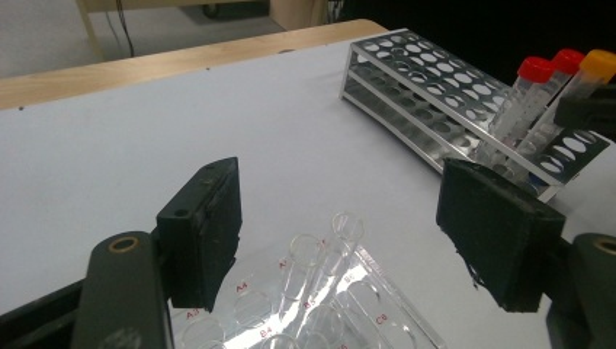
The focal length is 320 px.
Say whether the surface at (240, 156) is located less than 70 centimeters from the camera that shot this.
Yes

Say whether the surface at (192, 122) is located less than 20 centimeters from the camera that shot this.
No

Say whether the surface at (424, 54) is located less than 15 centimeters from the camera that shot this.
No

